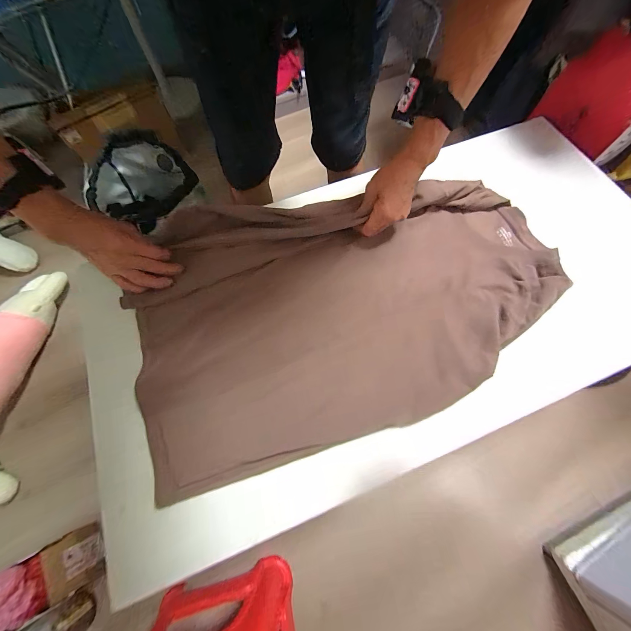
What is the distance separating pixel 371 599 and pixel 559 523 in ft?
1.862

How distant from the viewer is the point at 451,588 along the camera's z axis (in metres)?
0.746

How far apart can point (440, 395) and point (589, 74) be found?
667mm

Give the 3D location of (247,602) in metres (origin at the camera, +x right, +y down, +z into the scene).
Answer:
(-0.140, 0.591, 0.550)

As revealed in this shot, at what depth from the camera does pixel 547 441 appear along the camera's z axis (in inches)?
29.59

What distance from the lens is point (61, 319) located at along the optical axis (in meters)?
1.018

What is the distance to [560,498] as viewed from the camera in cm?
68.4

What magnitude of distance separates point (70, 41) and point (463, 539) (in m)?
1.920

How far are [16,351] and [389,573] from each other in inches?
52.39

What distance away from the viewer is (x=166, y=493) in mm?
334

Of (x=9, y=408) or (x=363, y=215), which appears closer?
(x=363, y=215)

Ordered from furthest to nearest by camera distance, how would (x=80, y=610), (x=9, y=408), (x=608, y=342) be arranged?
1. (x=9, y=408)
2. (x=80, y=610)
3. (x=608, y=342)

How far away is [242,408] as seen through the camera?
37.7cm

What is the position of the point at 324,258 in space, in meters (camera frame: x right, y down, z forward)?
(0.015, -0.098, 0.457)

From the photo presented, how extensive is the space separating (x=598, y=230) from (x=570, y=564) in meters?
0.733

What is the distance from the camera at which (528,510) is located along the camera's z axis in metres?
0.711

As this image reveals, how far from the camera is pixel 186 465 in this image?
1.141 ft

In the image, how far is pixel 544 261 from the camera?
44.5cm

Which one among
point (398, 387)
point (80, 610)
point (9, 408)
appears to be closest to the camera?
point (398, 387)

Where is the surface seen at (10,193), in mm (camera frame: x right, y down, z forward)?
(-359, -143, 315)

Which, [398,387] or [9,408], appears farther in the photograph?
[9,408]

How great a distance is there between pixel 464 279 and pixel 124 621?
111.2 cm
